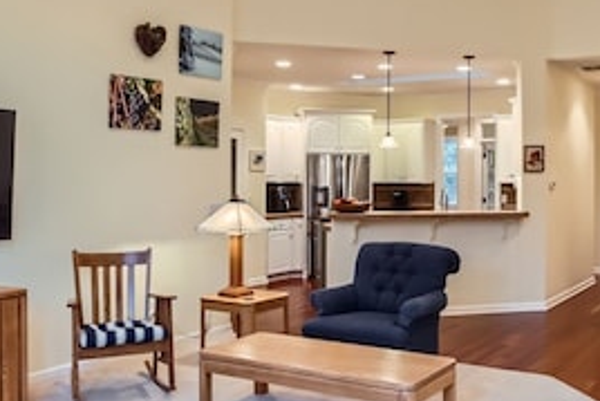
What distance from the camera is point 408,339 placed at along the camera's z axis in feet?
14.8

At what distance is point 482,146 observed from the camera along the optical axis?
1028cm

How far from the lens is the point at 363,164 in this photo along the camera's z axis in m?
10.7

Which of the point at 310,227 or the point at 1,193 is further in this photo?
the point at 310,227

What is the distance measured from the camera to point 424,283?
4946 mm

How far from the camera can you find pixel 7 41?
482 cm

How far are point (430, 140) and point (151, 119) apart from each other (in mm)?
5803

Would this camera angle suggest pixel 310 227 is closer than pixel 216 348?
No

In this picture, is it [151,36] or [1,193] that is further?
[151,36]

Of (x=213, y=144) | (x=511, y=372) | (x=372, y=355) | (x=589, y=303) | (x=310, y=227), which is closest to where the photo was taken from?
(x=372, y=355)

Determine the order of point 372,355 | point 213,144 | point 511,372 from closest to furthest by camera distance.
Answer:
point 372,355 < point 511,372 < point 213,144

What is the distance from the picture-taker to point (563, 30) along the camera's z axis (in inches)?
280

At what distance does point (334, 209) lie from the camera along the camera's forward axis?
742cm

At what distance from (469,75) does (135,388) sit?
6016mm

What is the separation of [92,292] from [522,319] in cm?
403

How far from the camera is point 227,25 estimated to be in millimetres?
6336

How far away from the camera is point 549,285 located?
7.43 m

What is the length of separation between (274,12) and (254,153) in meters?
3.20

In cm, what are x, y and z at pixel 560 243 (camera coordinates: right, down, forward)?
(288, 47, 770)

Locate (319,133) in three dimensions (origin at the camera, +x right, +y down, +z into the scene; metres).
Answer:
(0.31, -0.96, 10.44)

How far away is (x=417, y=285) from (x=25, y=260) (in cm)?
257

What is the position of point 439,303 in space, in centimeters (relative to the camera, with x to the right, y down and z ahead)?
(93, 67, 469)

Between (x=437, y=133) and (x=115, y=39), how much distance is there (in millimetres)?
6144
